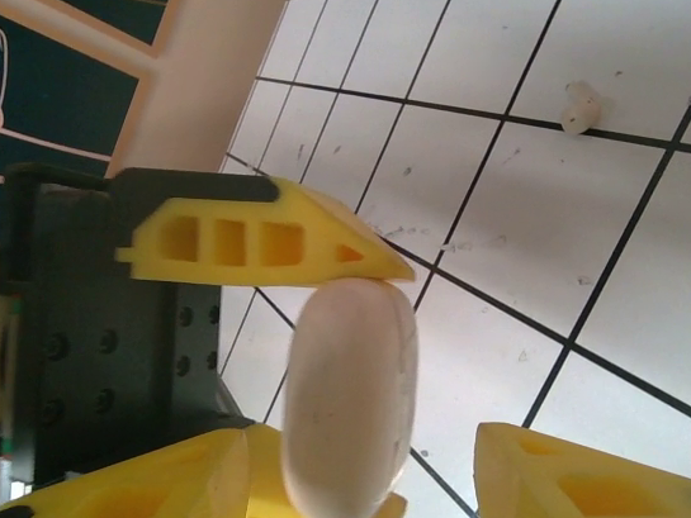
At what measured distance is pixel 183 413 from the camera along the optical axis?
0.521 ft

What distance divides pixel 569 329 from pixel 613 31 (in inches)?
6.18

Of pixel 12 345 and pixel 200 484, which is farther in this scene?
pixel 12 345

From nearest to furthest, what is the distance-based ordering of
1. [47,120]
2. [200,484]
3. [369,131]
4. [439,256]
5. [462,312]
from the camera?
[200,484] → [462,312] → [439,256] → [369,131] → [47,120]

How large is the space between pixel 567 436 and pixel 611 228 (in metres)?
0.10

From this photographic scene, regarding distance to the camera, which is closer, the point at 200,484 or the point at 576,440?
the point at 200,484

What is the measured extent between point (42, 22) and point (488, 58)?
510 mm

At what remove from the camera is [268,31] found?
63.9 centimetres

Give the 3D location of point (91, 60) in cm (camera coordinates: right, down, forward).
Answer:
(-30.1, -23.6, 59.5)

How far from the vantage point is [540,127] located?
0.912 feet

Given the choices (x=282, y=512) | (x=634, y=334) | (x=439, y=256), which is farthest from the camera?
(x=439, y=256)

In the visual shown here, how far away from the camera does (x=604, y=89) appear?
0.832ft

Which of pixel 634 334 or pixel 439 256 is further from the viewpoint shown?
pixel 439 256

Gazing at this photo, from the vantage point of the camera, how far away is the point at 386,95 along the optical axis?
1.314ft

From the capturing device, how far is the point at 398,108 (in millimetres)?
383

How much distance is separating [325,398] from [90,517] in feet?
0.14

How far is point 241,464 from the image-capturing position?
8.8 cm

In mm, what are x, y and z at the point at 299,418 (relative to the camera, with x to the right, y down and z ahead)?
(-9, 31, 98)

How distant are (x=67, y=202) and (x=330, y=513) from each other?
102 millimetres

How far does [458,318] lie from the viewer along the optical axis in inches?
11.38

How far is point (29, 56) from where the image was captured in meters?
0.56

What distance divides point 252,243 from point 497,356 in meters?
0.19

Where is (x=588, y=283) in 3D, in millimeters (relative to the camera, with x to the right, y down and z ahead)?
(115, 11, 235)
